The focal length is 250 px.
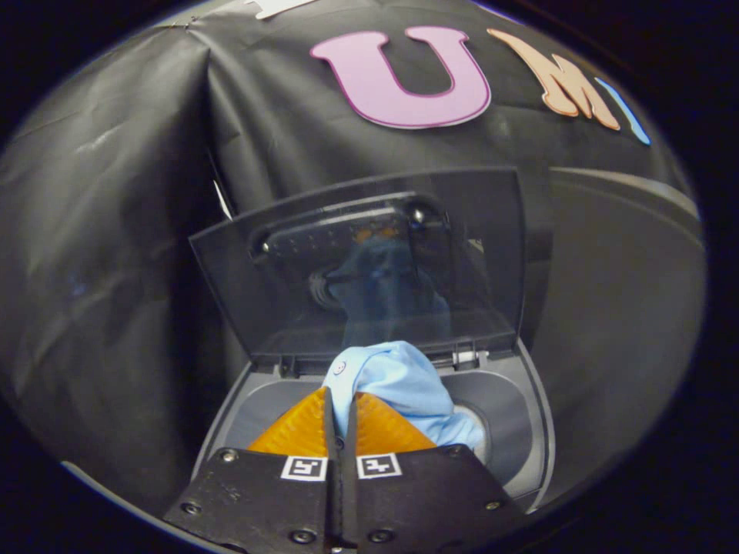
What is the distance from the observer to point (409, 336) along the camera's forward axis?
278 millimetres

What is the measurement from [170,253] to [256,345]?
25.1 centimetres

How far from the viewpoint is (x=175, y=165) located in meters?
0.32

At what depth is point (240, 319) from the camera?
0.30 m

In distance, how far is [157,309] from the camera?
31.0 centimetres

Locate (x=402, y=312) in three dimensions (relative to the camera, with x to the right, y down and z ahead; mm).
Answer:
(36, 44, 271)

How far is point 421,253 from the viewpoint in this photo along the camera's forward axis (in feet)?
0.77

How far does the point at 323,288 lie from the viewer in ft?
0.87

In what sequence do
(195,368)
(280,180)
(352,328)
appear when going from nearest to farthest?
(352,328) → (195,368) → (280,180)

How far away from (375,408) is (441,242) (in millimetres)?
175

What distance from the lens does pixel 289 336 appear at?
0.30 metres

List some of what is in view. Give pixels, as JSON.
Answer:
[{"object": "open washing machine", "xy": [523, 416]}]

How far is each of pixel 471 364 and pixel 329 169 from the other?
1.401ft

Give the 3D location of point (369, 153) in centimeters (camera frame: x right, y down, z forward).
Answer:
(0.6, -25.6, 40.6)

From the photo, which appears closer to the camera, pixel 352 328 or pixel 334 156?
pixel 352 328

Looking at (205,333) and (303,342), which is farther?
(205,333)

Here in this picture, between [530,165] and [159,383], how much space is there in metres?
0.80

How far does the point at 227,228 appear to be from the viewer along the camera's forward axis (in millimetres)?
240
